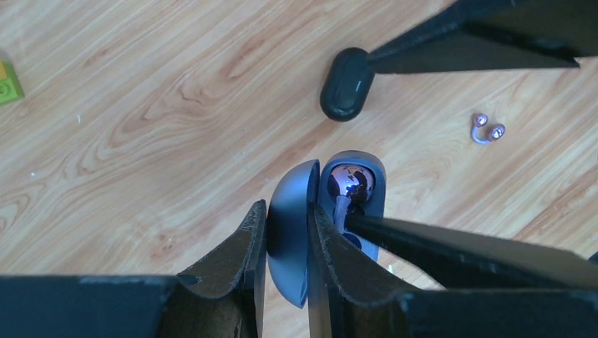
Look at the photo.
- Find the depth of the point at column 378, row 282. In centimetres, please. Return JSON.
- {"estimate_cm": 7.4}
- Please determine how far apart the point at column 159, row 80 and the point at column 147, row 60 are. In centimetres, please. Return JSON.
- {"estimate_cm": 2.0}
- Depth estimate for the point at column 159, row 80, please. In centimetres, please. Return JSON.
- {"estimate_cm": 32.2}
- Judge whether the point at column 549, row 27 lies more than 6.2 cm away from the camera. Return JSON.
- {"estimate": true}
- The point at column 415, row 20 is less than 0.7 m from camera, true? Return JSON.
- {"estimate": true}
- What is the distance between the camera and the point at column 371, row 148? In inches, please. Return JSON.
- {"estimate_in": 13.5}
